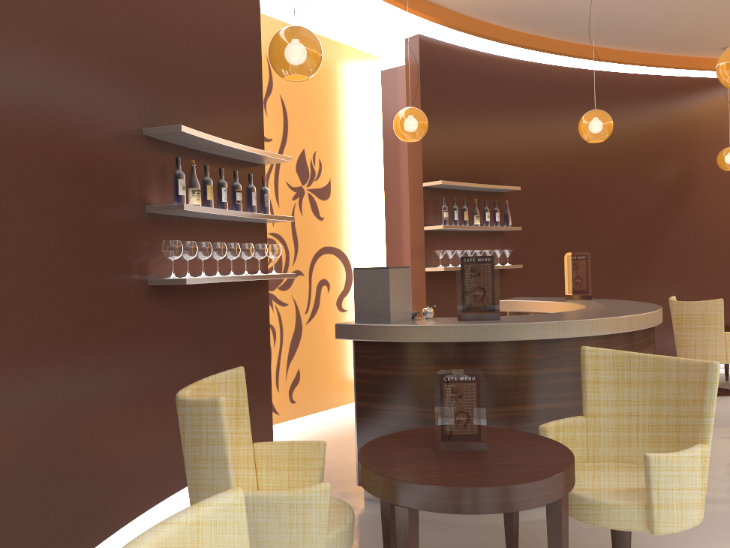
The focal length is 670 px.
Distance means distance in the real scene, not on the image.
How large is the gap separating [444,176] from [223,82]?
119 inches

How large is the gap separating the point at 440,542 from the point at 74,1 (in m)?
3.28

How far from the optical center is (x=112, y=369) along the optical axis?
3483 mm

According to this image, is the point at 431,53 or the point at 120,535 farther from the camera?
the point at 431,53

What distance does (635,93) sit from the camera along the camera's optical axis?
8.47 metres

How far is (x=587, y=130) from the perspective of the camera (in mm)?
5850

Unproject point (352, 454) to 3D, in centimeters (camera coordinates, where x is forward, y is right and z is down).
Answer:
(513, -10, 139)

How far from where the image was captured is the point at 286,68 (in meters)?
3.59

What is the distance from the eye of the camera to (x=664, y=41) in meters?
7.86

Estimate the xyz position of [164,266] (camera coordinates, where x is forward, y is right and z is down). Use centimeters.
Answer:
(401, -120, -4)

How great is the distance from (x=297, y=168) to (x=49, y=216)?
363 cm

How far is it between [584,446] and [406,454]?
107 centimetres

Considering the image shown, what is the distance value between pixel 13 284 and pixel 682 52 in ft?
27.1

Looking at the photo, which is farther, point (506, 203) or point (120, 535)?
point (506, 203)

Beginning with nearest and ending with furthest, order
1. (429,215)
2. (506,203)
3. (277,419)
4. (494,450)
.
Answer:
1. (494,450)
2. (277,419)
3. (429,215)
4. (506,203)

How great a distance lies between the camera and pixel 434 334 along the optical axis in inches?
151

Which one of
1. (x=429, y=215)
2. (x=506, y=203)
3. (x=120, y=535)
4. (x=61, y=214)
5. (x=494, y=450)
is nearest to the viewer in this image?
(x=494, y=450)

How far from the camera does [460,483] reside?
234 centimetres

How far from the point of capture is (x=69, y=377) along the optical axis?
3.12 metres

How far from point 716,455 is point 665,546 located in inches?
71.7

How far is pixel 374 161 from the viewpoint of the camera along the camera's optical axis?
7416 mm

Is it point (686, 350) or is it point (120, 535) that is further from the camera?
point (686, 350)

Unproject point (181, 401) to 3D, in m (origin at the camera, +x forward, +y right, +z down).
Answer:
(2.42, -0.66, 0.46)
